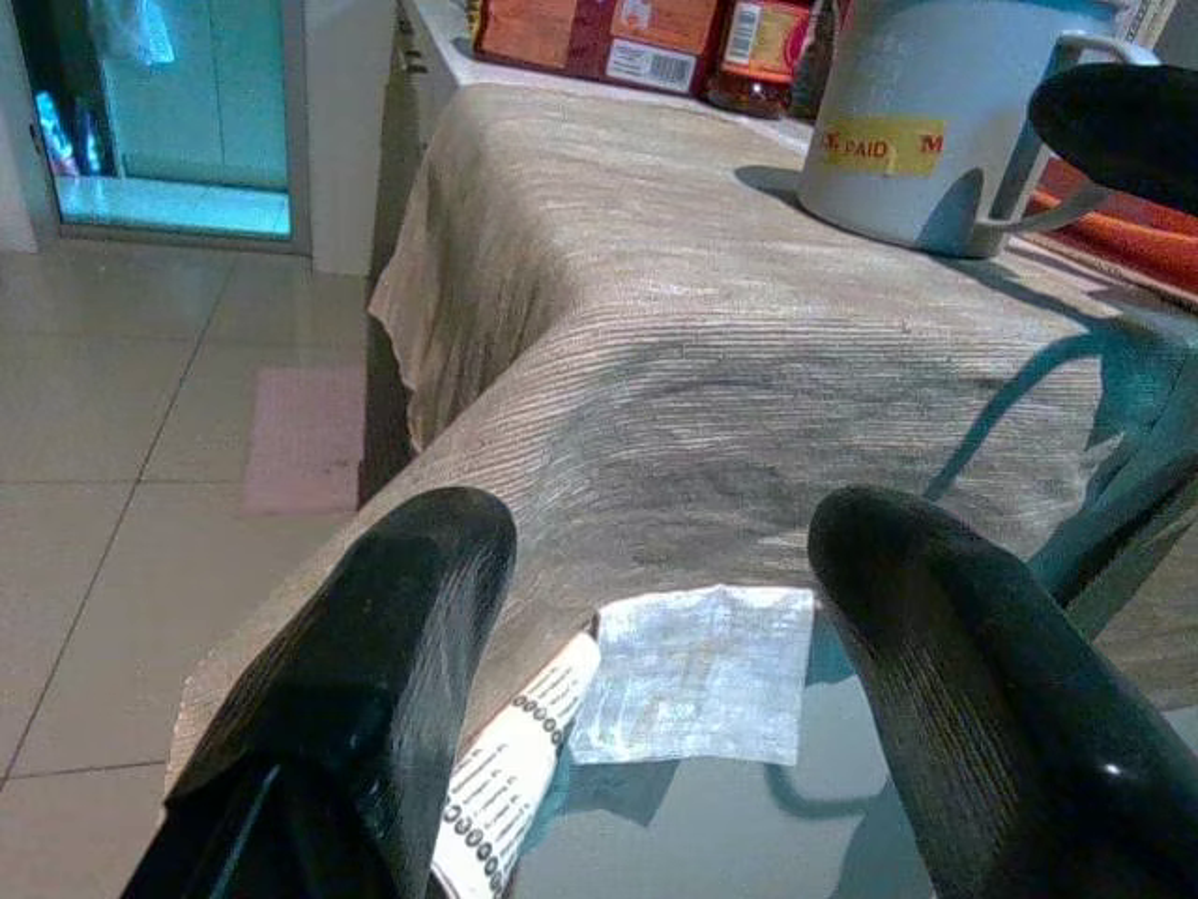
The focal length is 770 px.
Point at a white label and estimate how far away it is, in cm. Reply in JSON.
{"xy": [639, 64], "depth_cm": 58.7}
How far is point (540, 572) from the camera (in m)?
0.189
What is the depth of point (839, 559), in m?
0.098
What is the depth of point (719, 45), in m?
0.577
